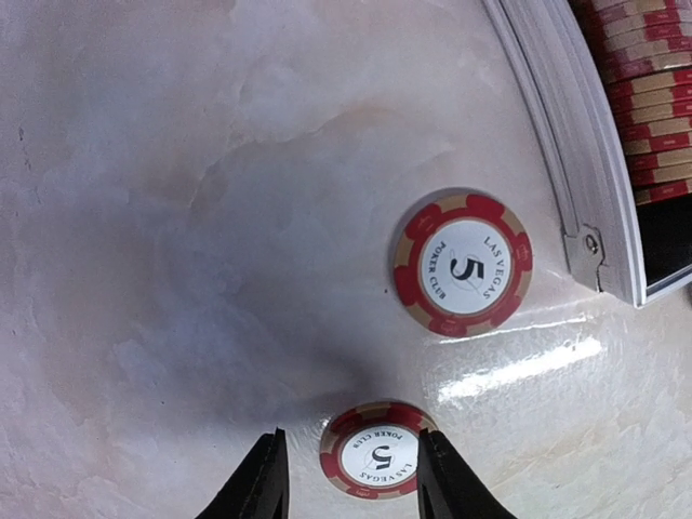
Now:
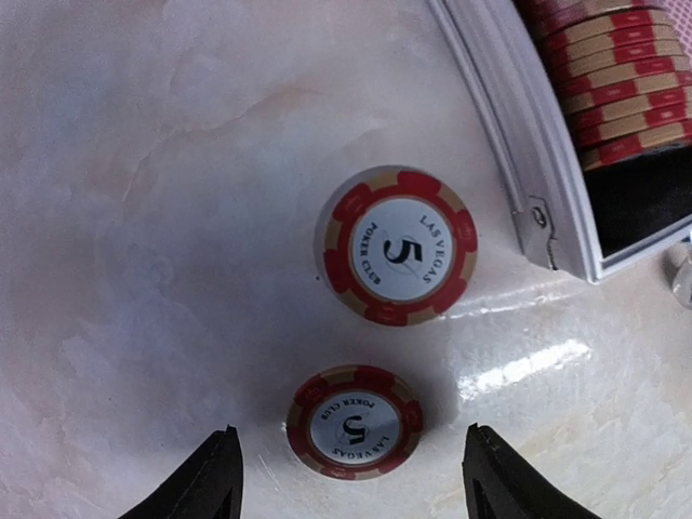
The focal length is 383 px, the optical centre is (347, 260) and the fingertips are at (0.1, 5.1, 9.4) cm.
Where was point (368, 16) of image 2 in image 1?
[440, 39]
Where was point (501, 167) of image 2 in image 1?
[557, 194]
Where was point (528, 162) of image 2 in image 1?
[585, 192]
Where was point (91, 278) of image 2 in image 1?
[149, 283]
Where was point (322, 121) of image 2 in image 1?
[397, 141]
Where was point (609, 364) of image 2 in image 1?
[634, 374]
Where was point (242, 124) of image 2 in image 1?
[317, 138]
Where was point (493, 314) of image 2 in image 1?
[539, 328]
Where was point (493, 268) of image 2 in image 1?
[543, 286]
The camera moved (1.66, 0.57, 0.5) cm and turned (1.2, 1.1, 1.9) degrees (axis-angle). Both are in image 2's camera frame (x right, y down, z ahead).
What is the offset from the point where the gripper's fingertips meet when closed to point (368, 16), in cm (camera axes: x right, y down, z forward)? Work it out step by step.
Match in image 1: (440, 39)
Lens distortion: too large to triangulate
Depth ≈ 8.9 cm
Right of the camera ≈ 0.6 cm
Down from the camera ≈ -6.6 cm
Offset = (right, down, depth) − fingertips = (0.6, -6.6, 8.9) − (0.1, 5.1, 9.4) = (0.5, -11.7, -0.5) cm
Between the fingers? no
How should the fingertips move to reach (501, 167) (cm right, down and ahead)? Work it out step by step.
Match in image 1: (557, 194)
Lens distortion: too large to triangulate
Depth ≈ 9.3 cm
Right of the camera ≈ 4.1 cm
Down from the camera ≈ -2.5 cm
Offset = (right, down, depth) − fingertips = (4.1, -2.5, 9.3) − (0.1, 5.1, 9.4) = (4.0, -7.6, -0.1) cm
Between the fingers? no
